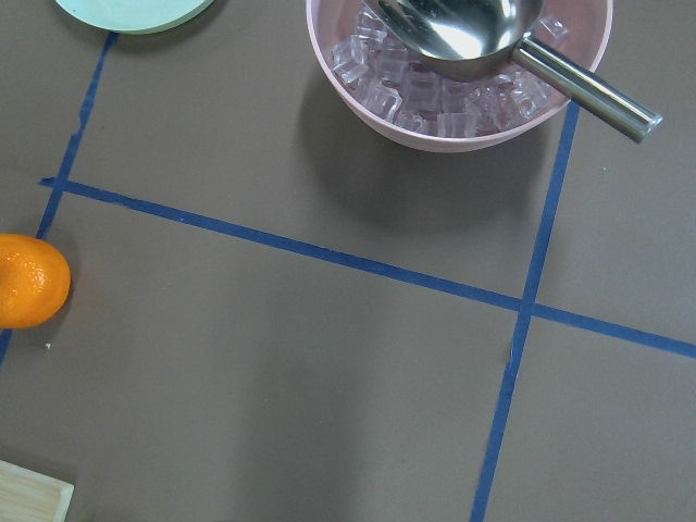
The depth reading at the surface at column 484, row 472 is 0.377 m.
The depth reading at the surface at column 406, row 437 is 0.384 m.
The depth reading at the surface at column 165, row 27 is 0.432 m.
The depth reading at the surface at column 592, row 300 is 0.389 m.
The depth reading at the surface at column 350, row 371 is 0.393 m.
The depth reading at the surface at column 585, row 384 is 0.381 m.
